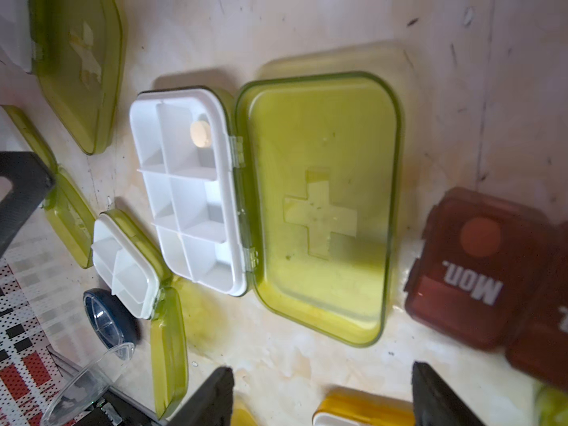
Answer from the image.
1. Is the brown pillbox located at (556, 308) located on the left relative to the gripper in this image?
no
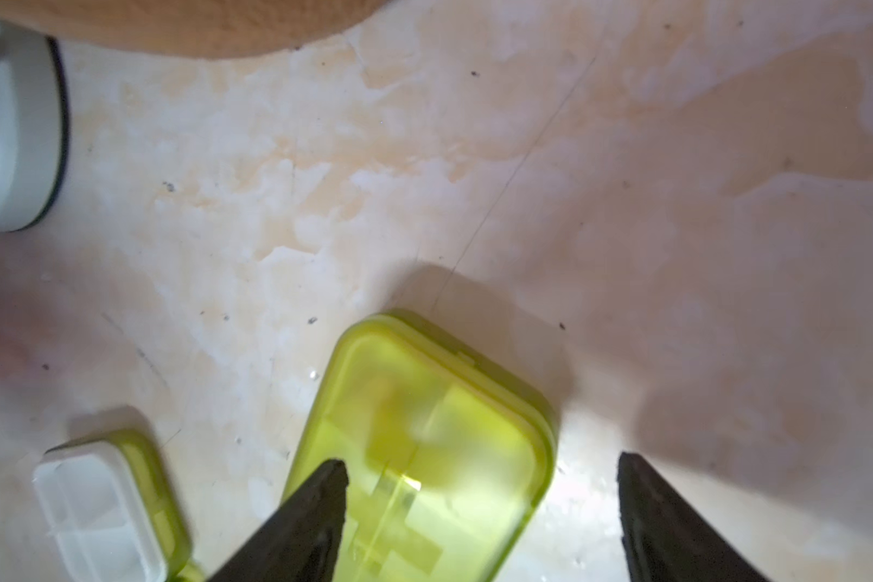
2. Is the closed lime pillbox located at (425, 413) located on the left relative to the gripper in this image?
yes
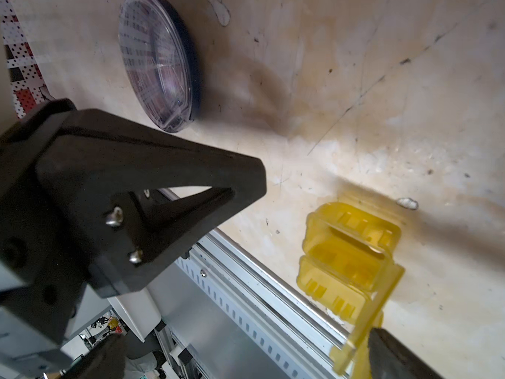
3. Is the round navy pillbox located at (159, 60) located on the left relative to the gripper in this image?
yes
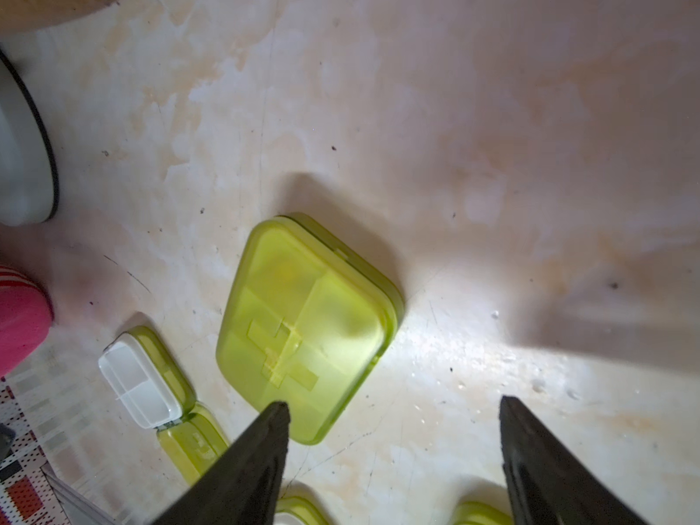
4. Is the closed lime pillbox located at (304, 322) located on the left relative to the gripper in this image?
yes
